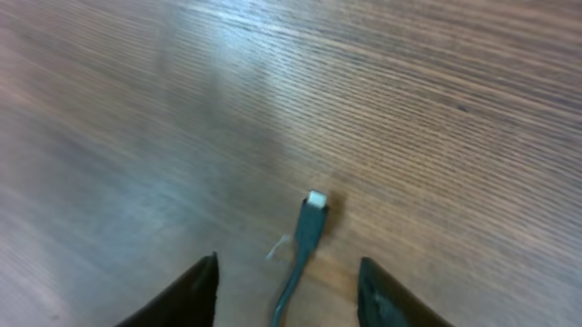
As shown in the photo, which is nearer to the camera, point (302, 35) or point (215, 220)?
point (302, 35)

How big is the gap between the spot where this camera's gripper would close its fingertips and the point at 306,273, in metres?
0.061

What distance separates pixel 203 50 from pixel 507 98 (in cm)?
13.9

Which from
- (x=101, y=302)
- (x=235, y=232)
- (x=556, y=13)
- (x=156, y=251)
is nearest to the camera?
(x=556, y=13)

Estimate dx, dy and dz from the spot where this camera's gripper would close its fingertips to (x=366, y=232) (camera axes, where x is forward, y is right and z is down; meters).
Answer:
(0.043, 0.037, -0.002)

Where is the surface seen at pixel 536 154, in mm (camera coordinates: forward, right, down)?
(111, 95, -3)

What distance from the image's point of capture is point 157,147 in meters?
0.171

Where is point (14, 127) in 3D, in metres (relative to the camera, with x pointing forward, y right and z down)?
(0.213, -0.200, -0.026)

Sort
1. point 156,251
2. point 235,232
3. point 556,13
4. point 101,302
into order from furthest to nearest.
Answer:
point 101,302 > point 156,251 > point 235,232 > point 556,13

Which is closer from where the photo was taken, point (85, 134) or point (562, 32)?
point (562, 32)

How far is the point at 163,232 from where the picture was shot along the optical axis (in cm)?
18.0

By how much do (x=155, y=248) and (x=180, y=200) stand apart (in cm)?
3.9

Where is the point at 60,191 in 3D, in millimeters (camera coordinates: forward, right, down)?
(206, -161, 20)

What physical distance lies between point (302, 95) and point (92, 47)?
13.7 cm

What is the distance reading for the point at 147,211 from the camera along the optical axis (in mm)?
181

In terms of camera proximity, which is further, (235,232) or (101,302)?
(101,302)

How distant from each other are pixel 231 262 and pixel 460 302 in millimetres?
114

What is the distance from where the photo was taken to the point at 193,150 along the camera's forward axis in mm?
164

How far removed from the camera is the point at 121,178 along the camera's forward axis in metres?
0.185

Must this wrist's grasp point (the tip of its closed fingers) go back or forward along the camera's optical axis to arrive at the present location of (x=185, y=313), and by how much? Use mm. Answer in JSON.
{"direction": "back", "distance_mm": 29}

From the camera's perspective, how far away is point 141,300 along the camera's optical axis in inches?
7.69

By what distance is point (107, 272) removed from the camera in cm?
20.2

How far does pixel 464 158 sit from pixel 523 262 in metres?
0.048

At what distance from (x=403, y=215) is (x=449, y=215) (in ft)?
0.061

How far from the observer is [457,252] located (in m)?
0.126

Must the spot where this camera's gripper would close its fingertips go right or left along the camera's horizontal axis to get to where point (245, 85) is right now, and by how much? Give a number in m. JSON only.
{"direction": "left", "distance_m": 0.021}

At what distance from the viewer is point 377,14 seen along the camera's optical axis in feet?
0.403
